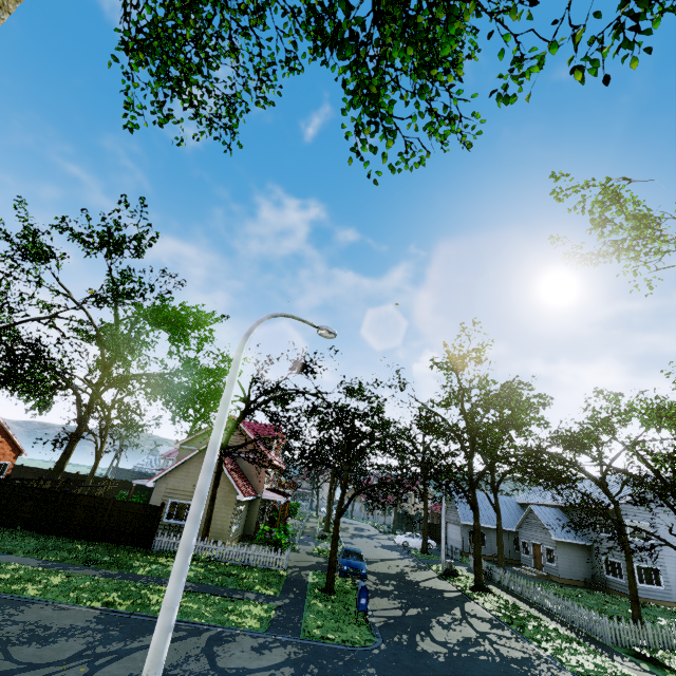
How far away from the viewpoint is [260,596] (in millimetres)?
15195

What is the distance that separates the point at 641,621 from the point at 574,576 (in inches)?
456

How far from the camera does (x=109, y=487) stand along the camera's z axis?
3462cm

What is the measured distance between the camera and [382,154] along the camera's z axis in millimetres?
11328

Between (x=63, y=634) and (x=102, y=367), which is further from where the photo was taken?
(x=102, y=367)

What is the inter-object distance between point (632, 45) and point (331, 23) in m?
10.0

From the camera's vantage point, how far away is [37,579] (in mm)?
13352

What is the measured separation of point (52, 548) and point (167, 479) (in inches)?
302

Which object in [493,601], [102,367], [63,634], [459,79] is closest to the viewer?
[63,634]

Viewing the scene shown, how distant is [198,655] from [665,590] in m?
33.9

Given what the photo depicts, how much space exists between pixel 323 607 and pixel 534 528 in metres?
27.3

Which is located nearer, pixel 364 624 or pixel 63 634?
pixel 63 634

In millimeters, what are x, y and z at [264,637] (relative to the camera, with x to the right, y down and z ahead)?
(-2508, 10230, 11547)

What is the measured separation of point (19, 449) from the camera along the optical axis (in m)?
33.3

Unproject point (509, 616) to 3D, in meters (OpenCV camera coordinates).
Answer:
(8.84, 14.33, 17.41)

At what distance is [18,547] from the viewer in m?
16.6

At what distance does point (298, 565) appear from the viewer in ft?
71.7

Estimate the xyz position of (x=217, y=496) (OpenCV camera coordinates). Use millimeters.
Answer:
(-8666, 11390, 24219)

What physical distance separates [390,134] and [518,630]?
21.7 meters

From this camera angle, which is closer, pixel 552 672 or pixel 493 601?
pixel 552 672

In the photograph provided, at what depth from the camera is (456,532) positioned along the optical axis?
127 ft

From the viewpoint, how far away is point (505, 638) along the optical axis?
14.7 meters

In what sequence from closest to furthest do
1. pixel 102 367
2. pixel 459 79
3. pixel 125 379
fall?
pixel 459 79, pixel 125 379, pixel 102 367
